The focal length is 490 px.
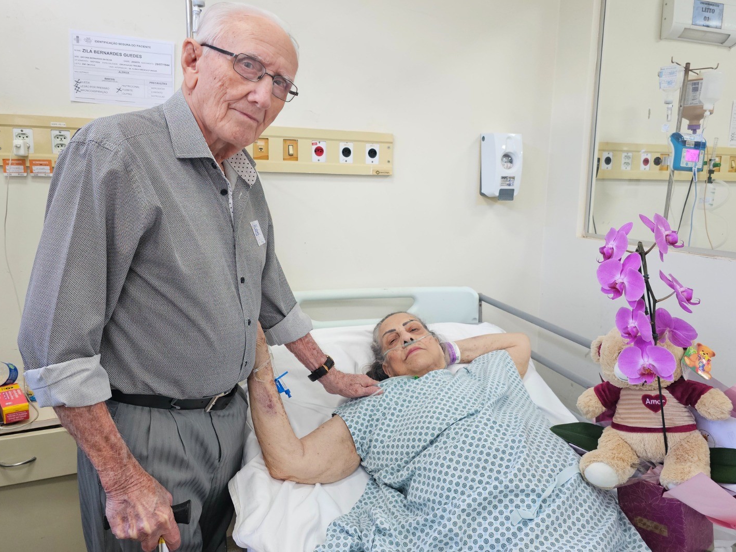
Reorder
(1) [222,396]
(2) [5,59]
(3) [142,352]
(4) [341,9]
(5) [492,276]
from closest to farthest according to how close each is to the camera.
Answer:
(3) [142,352], (1) [222,396], (2) [5,59], (4) [341,9], (5) [492,276]

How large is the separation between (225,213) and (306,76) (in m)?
1.11

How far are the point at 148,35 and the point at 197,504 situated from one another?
165 centimetres

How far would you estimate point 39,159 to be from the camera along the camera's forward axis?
178 centimetres

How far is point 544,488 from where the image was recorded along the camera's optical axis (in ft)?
3.96

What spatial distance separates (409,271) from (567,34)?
136 centimetres

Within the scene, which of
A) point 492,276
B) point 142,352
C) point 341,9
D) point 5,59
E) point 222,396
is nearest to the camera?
point 142,352

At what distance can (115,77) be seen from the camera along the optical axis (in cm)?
184

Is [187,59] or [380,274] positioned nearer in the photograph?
[187,59]

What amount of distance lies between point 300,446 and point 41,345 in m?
0.73

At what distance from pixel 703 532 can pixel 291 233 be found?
1.70 metres

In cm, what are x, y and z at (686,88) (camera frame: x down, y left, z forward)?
(-72, -122, 190)

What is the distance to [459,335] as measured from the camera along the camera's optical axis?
211 centimetres

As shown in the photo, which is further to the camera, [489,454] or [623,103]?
[623,103]

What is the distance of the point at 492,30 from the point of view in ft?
7.67

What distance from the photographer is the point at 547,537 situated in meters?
1.12

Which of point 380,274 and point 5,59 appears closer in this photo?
point 5,59

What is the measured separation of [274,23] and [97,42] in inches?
40.6

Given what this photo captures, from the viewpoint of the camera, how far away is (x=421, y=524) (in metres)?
1.20

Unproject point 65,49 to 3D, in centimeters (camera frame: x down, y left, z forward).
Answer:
(-82, 109, 178)

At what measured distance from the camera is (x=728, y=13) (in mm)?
1759

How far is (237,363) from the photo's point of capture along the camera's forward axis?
1250mm

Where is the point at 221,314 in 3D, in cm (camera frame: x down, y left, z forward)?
(9, 34, 116)
